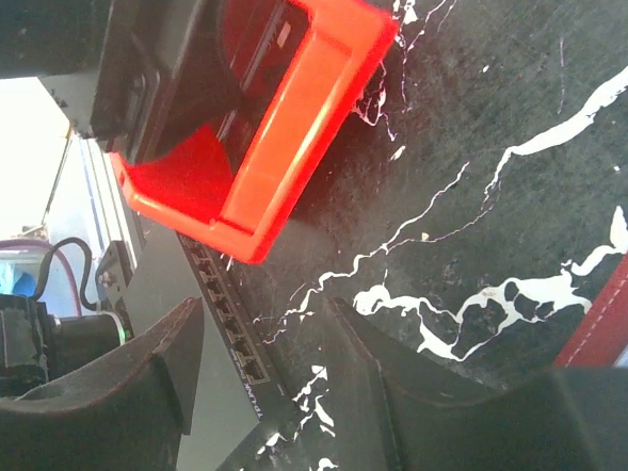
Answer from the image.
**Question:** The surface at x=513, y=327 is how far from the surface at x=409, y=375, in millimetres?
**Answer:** 93

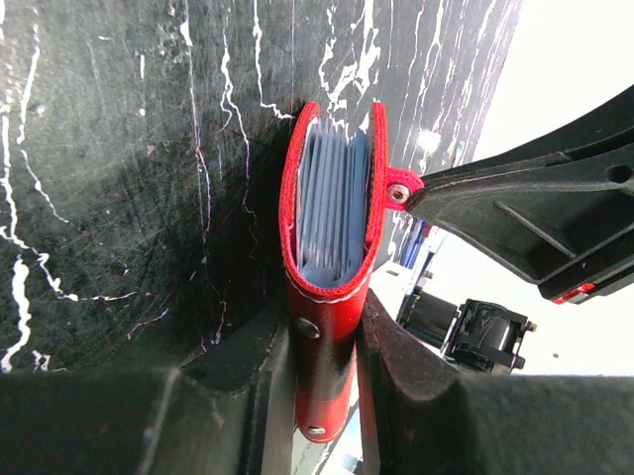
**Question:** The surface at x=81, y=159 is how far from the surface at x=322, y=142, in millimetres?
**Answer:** 62

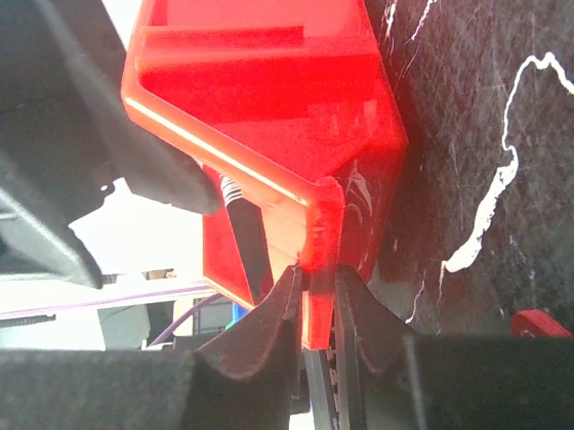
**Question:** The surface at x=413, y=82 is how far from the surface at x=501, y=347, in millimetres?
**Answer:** 120

